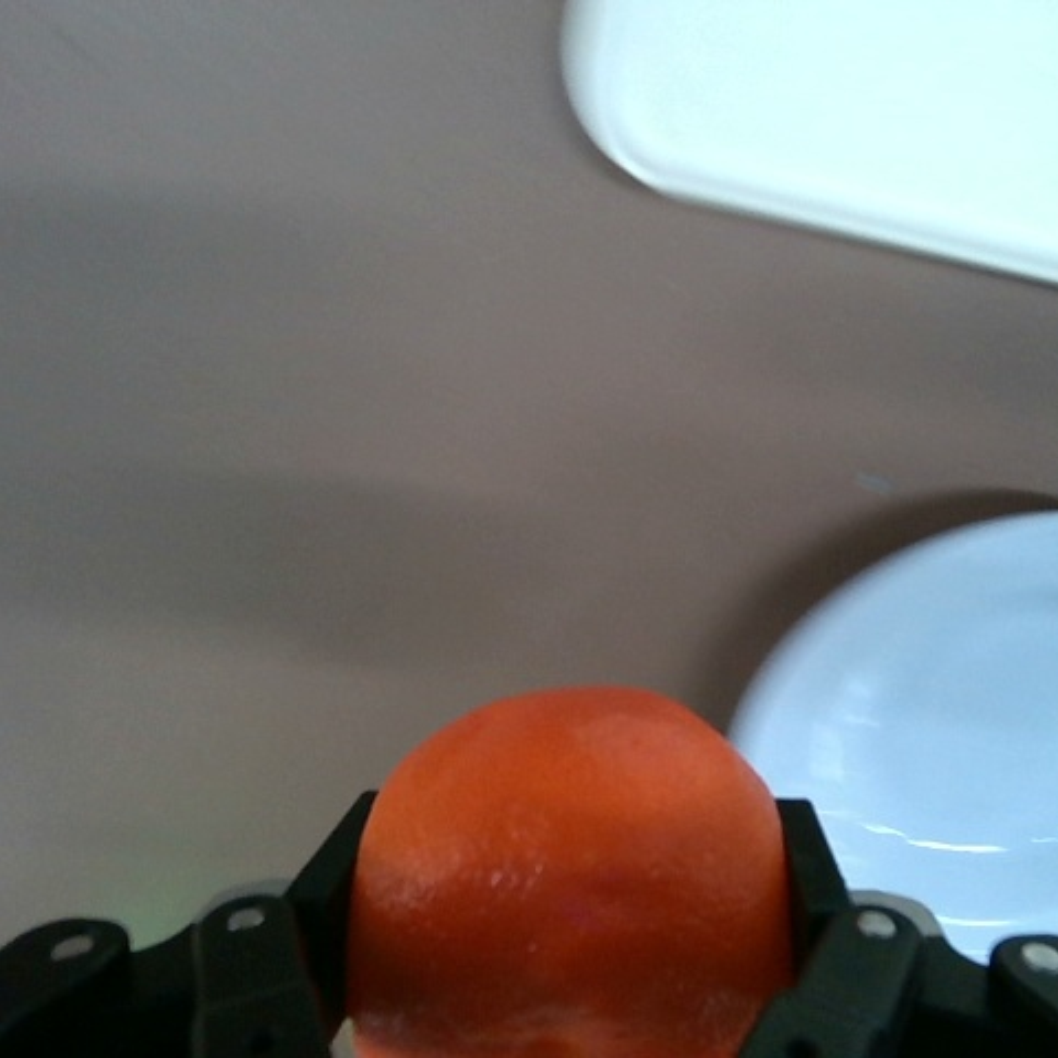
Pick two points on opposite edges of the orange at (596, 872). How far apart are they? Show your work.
Actual span: about 6.4 cm
Endpoints: (355, 872), (785, 872)
Apparent span = 785 - 355 = 430 px
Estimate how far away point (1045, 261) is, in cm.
27.2
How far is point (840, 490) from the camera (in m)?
0.309
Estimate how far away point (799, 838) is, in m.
0.139
